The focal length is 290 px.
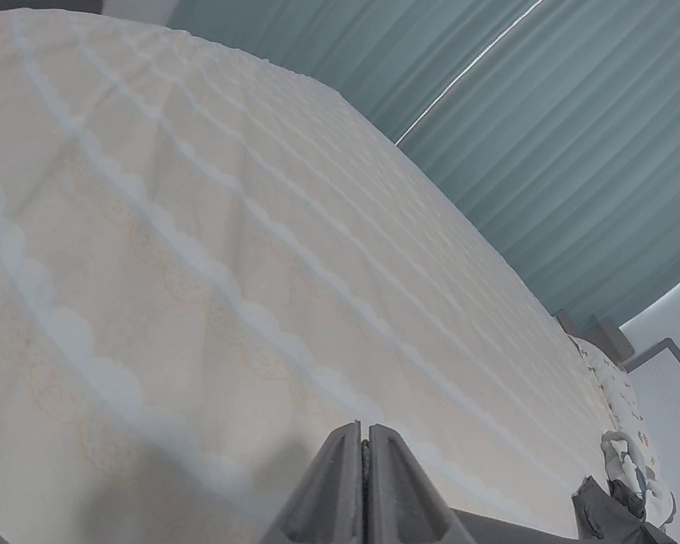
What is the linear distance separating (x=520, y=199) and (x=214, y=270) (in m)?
1.437

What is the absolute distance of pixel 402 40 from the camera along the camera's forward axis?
1060 millimetres

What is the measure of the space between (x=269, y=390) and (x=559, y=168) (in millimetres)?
1499

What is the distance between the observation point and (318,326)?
0.604 ft

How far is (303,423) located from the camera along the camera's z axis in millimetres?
134

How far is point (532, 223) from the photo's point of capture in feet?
4.024

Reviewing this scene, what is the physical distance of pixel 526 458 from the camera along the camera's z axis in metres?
0.236

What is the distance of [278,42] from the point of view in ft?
4.066

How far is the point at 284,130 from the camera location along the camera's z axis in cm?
37.3

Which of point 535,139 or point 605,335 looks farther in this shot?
point 605,335

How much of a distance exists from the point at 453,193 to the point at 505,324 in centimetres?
98.6

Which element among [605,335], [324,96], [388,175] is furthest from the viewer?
[605,335]

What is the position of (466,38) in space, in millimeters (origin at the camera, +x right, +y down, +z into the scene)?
(520, -1017, 967)

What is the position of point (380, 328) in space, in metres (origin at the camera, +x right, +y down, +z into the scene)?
(0.032, 0.045, 0.226)

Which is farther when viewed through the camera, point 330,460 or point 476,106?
point 476,106

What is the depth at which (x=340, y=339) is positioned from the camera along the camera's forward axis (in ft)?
0.619

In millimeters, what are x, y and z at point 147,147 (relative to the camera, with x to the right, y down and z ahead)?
(-142, -91, 182)

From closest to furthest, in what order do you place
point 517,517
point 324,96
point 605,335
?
point 517,517 < point 324,96 < point 605,335

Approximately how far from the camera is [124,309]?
4.43 inches

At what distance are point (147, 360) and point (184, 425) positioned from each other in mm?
31

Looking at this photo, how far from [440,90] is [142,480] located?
1.448 meters

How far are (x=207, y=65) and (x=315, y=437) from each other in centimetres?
49.7

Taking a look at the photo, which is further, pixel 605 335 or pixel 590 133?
pixel 605 335
